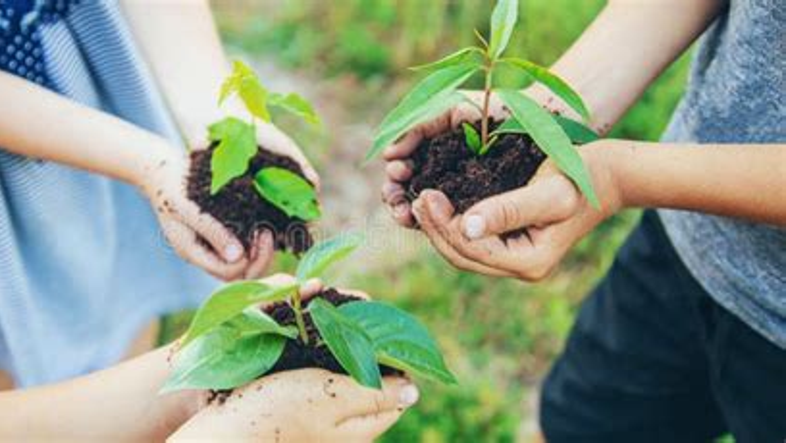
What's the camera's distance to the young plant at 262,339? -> 84.1 cm.
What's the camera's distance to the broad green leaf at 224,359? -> 82.8 cm.
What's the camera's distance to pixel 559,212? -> 87.8 cm.
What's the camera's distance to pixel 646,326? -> 105.7 cm.
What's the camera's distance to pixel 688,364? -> 105.4 cm.
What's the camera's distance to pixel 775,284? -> 90.3 cm.
